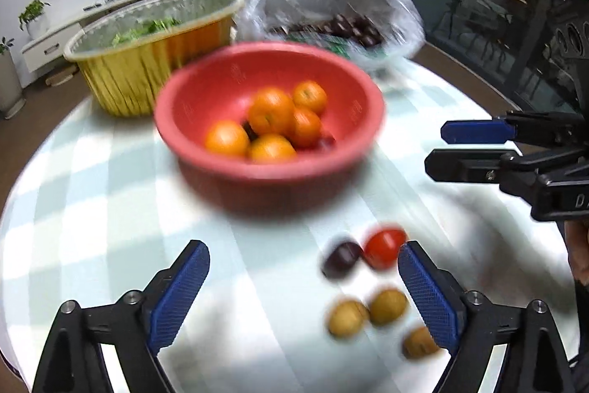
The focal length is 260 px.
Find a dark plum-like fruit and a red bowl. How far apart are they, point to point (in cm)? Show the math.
Dark plum-like fruit: at (342, 259), depth ≈ 15.4 cm
Red bowl: at (211, 165), depth ≈ 14.7 cm
Gap across the image ≈ 9.9 cm
Depth gap = 15.4 - 14.7 = 0.7 cm
Total distance = √(gap across the image² + depth gap²) = √(9.9² + 0.7²) = 9.9 cm
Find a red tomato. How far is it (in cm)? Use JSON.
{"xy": [384, 247], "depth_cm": 15.8}
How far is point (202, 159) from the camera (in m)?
0.150
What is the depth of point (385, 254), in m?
0.158
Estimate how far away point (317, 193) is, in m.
0.211
